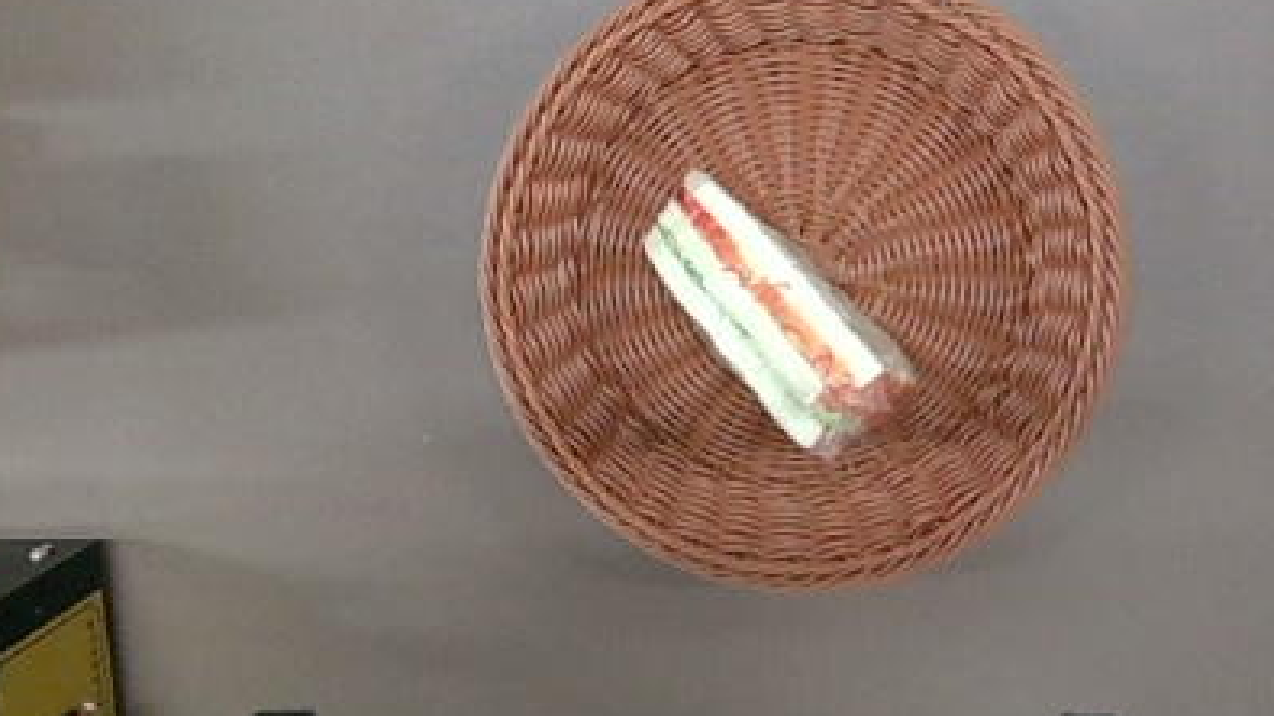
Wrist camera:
**Question:** For a 62 cm opening, is the basket @ (562, 346) narrow enough? Write 1 for yes and 0 for no.
**Answer:** 1

**Question:** For a 7.4 cm opening, is the sandwich @ (775, 311) narrow enough? Write 1 for yes and 0 for no.
**Answer:** 1

**Question:** What's the camera depth reading for the sandwich @ (775, 311) (cm)?
**Answer:** 53.2

**Question:** How far is it from the basket @ (562, 346) over to the sandwich @ (775, 311) (cm)?
**Answer:** 12.5

